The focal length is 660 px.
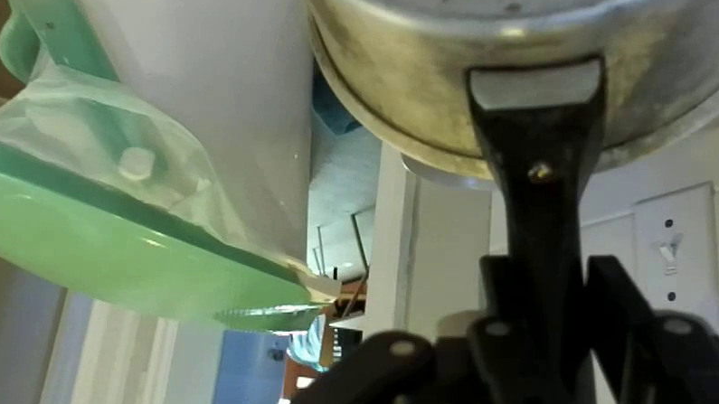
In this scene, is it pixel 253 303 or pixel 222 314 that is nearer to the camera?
pixel 253 303

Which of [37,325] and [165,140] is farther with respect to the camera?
[37,325]

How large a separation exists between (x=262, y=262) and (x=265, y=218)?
25 millimetres

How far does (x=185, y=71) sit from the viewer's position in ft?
1.251

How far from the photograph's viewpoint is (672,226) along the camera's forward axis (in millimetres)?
537

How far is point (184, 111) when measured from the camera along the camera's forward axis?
0.365 meters

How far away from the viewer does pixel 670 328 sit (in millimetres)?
120

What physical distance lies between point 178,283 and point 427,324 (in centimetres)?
45.4

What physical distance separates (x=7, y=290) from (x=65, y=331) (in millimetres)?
355

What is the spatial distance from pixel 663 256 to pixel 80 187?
17.44 inches

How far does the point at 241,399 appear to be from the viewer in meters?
3.814

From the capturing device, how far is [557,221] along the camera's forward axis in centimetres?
14.0

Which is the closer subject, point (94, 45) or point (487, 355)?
point (487, 355)

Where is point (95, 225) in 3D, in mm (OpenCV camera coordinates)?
(-131, 12, 349)

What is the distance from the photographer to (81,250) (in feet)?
1.264

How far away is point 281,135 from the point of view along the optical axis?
0.414m

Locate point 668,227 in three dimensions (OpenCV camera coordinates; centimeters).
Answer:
(26.4, 2.2, 54.1)

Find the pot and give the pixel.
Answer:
[403,63]
